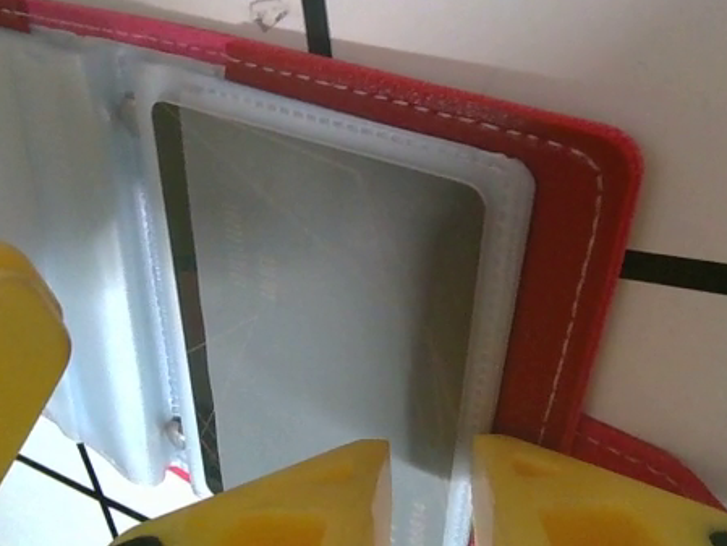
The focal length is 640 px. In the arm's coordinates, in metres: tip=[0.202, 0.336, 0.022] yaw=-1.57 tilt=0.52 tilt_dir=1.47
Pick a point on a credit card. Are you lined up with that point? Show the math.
Credit card: at (329, 310)
Going straight down, the gripper lands at: (438, 462)
Gap right in the image: about -0.018 m
Gap up in the image: about 0.022 m
Image right, in the arm's axes = (cos(yaw), sin(yaw)) = (cos(-1.57), sin(-1.57)) = (0.001, -1.000)
Image up, in the arm's axes = (-sin(yaw), cos(yaw)) = (1.000, 0.001)
Move = gap right * image right + gap up * image up = -0.018 * (0.001, -1.000) + 0.022 * (1.000, 0.001) = (0.022, 0.018) m
Goal = tip + move = (0.202, 0.336) + (0.022, 0.018) = (0.224, 0.354) m
Distance to move = sqrt(0.022^2 + 0.018^2) = 0.028 m
Lined up (within 0.02 m)? 0.028 >= 0.02, so no
